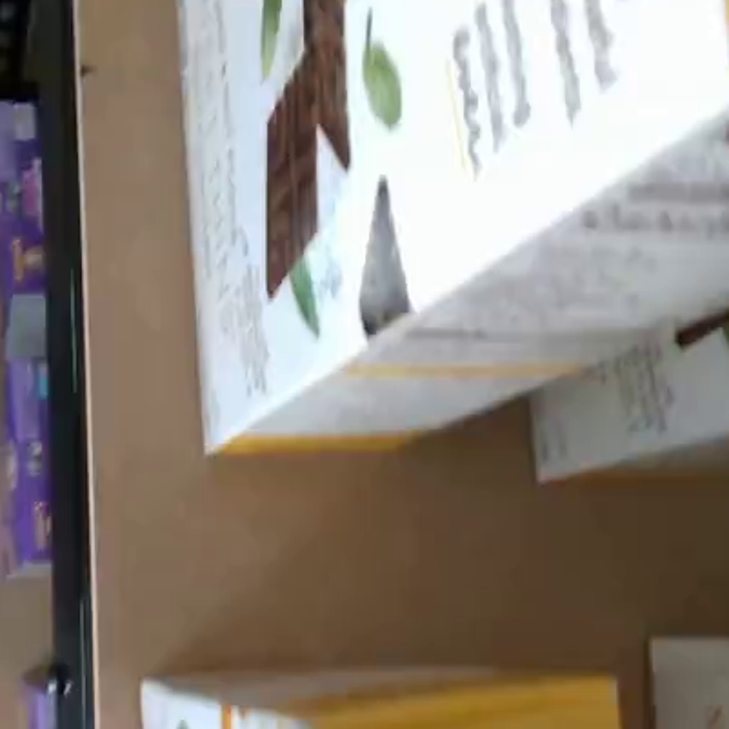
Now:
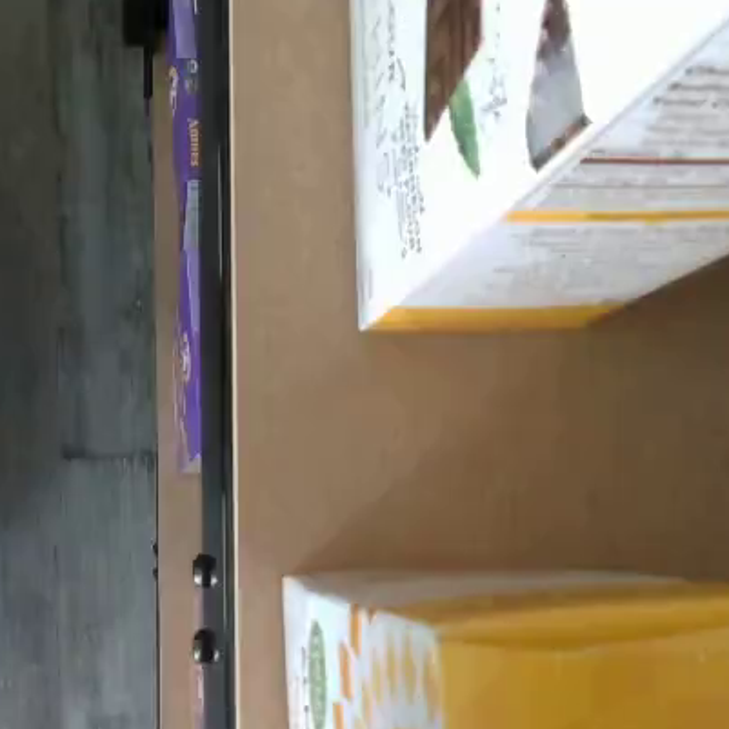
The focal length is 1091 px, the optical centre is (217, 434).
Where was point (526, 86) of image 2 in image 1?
[358, 272]
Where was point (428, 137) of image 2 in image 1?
[270, 297]
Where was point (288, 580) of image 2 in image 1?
[146, 685]
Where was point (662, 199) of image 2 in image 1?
[465, 359]
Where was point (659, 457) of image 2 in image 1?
[464, 559]
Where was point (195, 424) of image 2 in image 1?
[22, 530]
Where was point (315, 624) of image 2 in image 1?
[182, 725]
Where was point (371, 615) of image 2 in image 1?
[244, 713]
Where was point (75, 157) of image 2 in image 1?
out of view
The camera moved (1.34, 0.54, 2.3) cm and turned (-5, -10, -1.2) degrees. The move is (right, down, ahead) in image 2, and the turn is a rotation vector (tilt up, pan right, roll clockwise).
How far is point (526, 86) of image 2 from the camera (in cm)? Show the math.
Match in image 1: (358, 272)
Lens distortion: small
Without the rotation = (358, 272) rotated by (5, 10, 1.2) degrees = (567, 170)
Disparity in y = 170 − 86 = 84 px
Pixels from centre = 170 − 434 = -264 px
Depth = (focal length × move down − pixels from centre × move ahead) ÷ disparity = (1091 × 0.54 − (-264) × 2.3) ÷ 84 = (589.14 − (-607.2)) ÷ 84 = 1196.34 ÷ 84 = 14.2 cm
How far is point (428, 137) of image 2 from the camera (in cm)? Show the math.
Match in image 1: (270, 297)
Lens distortion: small
Without the rotation = (270, 297) rotated by (5, 10, 1.2) degrees = (471, 197)
Disparity in y = 197 − 137 = 60 px
Pixels from centre = 197 − 434 = -237 px
Depth = (focal length × move down − pixels from centre × move ahead) ÷ disparity = (1091 × 0.54 − (-237) × 2.3) ÷ 60 = (589.14 − (-545.1)) ÷ 60 = 1134.24 ÷ 60 = 18.9 cm
